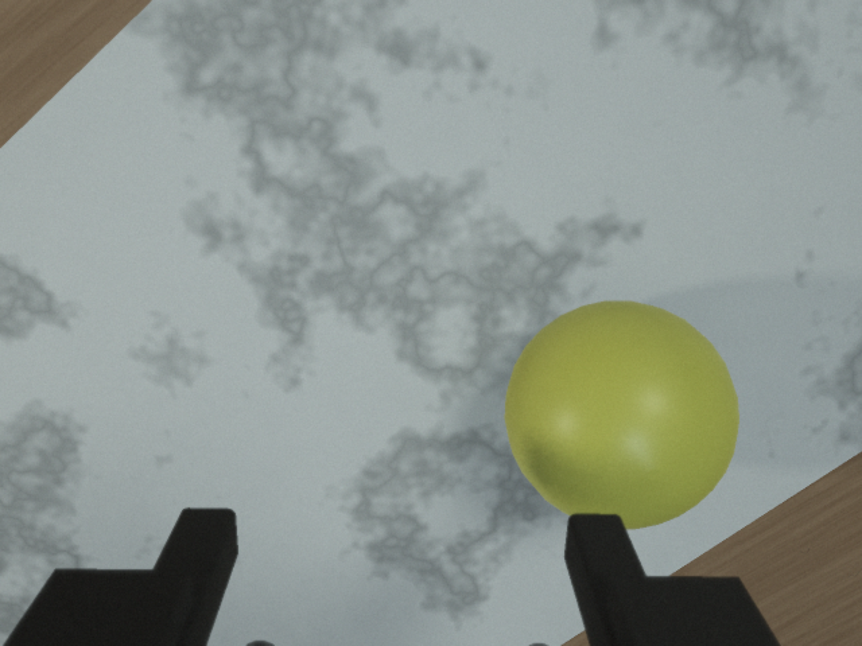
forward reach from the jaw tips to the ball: 23 mm
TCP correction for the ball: right by 47 mm, up by 13 mm
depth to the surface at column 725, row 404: 170 mm
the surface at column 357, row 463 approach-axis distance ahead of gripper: 75 mm
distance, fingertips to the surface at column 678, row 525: 128 mm
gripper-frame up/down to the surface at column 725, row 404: up by 12 mm
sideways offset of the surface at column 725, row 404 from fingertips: right by 72 mm
